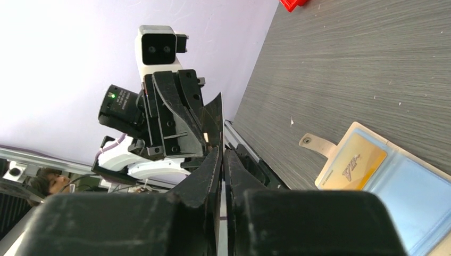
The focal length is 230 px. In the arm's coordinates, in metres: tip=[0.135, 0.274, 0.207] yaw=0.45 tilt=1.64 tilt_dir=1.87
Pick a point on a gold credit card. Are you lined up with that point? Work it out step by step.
Gold credit card: at (359, 159)
Spot straight below the gripper: (423, 217)
Offset right in the image ≈ -0.019 m
Offset up in the image ≈ 0.078 m
Image right, in the arm's axes = (cos(yaw), sin(yaw)) = (cos(0.45), sin(0.45)) = (0.900, 0.435)
Image up, in the arm's axes = (-sin(yaw), cos(yaw)) = (-0.435, 0.900)
Move = offset right × image right + offset up × image up = -0.019 × (0.900, 0.435) + 0.078 × (-0.435, 0.900) = (-0.051, 0.062) m
New position = tip + move = (0.135, 0.274) + (-0.051, 0.062) = (0.084, 0.336) m
Length of the move = √((-0.051)² + 0.062²) = 0.080 m
Lined up (within 0.02 m)? 0.080 ≥ 0.02, so no
